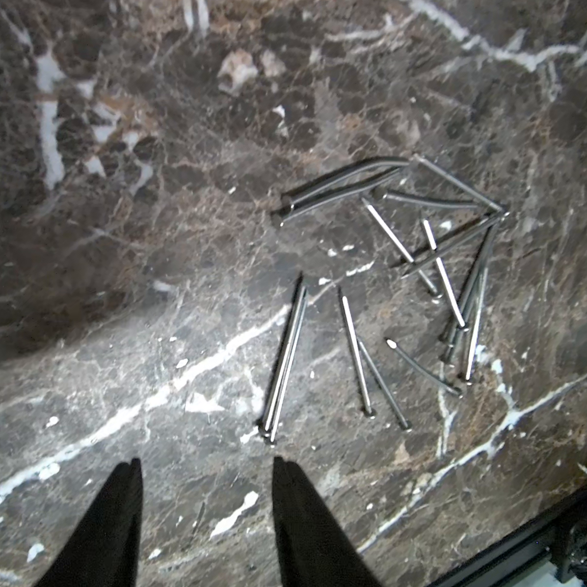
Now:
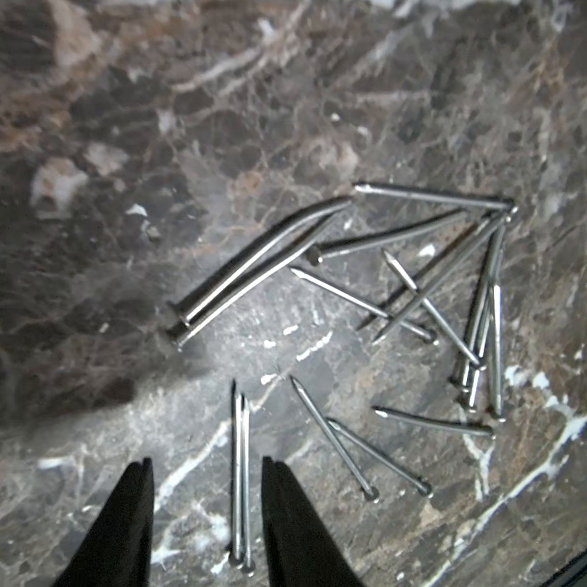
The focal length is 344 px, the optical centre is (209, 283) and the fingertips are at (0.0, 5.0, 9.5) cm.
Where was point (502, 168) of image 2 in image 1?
[502, 183]
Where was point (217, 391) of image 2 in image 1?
[289, 276]
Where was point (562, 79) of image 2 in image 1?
[548, 135]
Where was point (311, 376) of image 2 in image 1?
[352, 293]
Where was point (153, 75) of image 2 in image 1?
[316, 21]
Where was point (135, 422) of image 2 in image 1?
[229, 277]
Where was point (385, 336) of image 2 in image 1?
[406, 280]
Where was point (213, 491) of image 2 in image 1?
[262, 363]
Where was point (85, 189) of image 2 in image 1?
[253, 80]
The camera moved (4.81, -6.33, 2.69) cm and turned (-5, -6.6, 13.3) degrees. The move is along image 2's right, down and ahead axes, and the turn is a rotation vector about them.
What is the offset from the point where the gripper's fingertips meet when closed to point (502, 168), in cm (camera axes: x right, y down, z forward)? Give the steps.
Match in image 1: (502, 183)
Lens distortion: small
Without the rotation = (502, 183) rotated by (5, 6.6, -13.3) degrees = (551, 55)
Parallax in y = 55 - 168 = -113 px
Pixels from centre = 55 - 283 = -228 px
Depth = (focal length * move down - pixels from centre * move ahead) / parallax = (344 * (-6.33) - (-228) * 2.69) / (-113) = (-2177.52 - (-613.32)) / (-113) = -1564.2 / (-113) = 13.8 cm
Right of the camera: about 11.8 cm
Down from the camera: about -4.3 cm
From the fingertips = (right, down, depth) - fingertips = (11.8, -4.3, 13.8) - (0.0, 5.0, 9.5) = (11.8, -9.3, 4.3) cm
Between the fingers? no
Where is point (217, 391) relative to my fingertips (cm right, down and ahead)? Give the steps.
Match in image 1: (289, 276)
Lens distortion: small
Without the rotation = (289, 276) rotated by (5, 6.6, -13.3) degrees = (325, 222)
Parallax in y = 222 - 391 = -169 px
Pixels from centre = 222 - 283 = -61 px
Depth = (focal length * move down - pixels from centre * move ahead) / parallax = (344 * (-6.33) - (-61) * 2.69) / (-169) = (-2177.52 - (-164.09)) / (-169) = -2013.43 / (-169) = 11.9 cm
Right of the camera: about 0.3 cm
Down from the camera: about 3.5 cm
From the fingertips = (right, down, depth) - fingertips = (0.3, 3.5, 11.9) - (0.0, 5.0, 9.5) = (0.3, -1.5, 2.4) cm
Between the fingers? no
